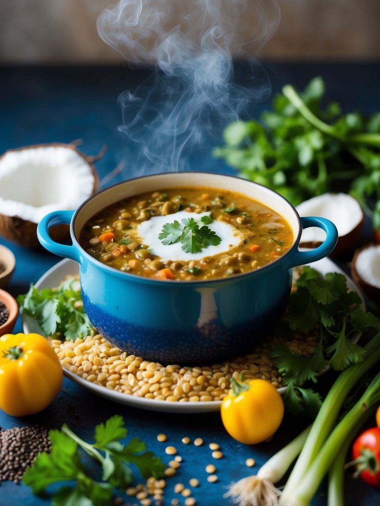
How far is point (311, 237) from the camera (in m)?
3.016
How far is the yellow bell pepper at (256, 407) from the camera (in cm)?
185.3
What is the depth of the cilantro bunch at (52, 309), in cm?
234.4
